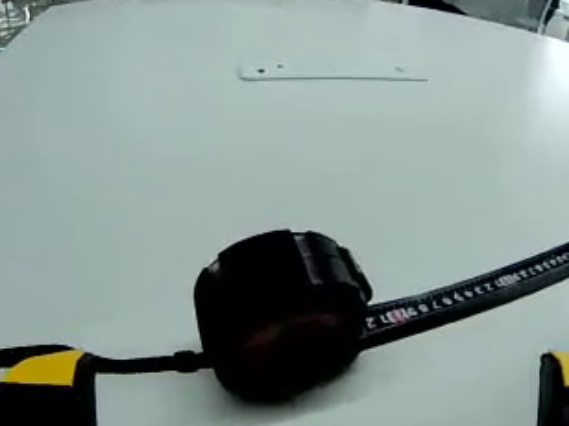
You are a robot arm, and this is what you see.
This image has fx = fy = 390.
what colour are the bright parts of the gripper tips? Yellow
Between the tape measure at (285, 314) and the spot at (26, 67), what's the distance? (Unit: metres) 0.602
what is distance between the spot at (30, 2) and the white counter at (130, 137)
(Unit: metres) 4.690
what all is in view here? A tape measure with its blade pulled out, a thin flat strip, and the gripper's tips, all over a pale tabletop.
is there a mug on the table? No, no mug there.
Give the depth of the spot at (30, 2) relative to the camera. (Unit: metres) 3.314
